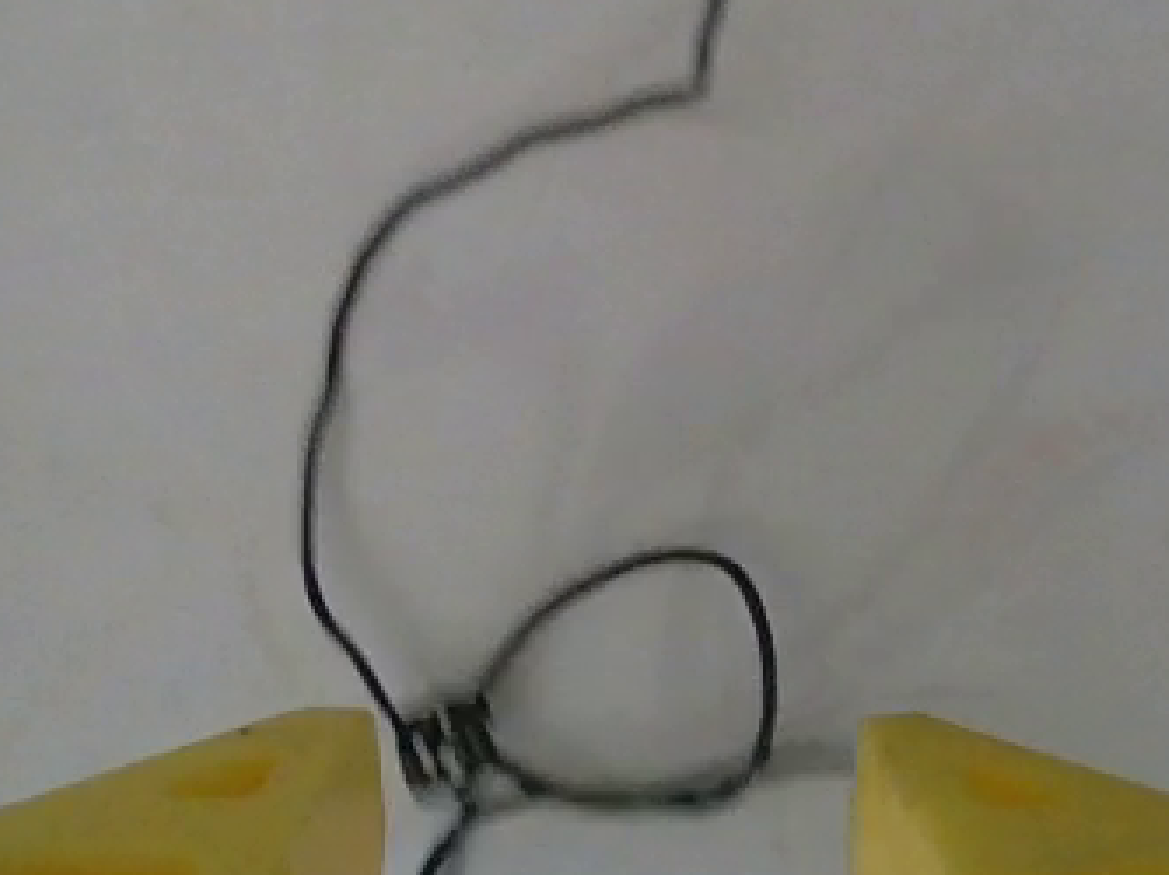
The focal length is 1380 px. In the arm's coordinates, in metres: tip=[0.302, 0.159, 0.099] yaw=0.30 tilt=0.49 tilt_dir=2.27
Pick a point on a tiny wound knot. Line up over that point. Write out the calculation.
Tiny wound knot: pixel (456, 750)
Going straight down, the gripper lands at: (748, 539)
Offset right in the image ≈ -0.039 m
Offset up in the image ≈ -0.030 m
Image right, in the arm's axes = (cos(yaw), sin(yaw)) = (cos(0.30), sin(0.30)) = (0.955, 0.296)
Image up, in the arm's axes = (-sin(yaw), cos(yaw)) = (-0.296, 0.955)
Move = offset right × image right + offset up × image up = -0.039 × (0.955, 0.296) + (-0.030) × (-0.296, 0.955) = (-0.028, -0.040) m
Goal = tip + move = (0.302, 0.159) + (-0.028, -0.040) = (0.274, 0.119) m
Distance to move = √((-0.028)² + (-0.040)²) = 0.049 m
Lined up already (within 0.02 m)? 0.049 ≥ 0.02, so no
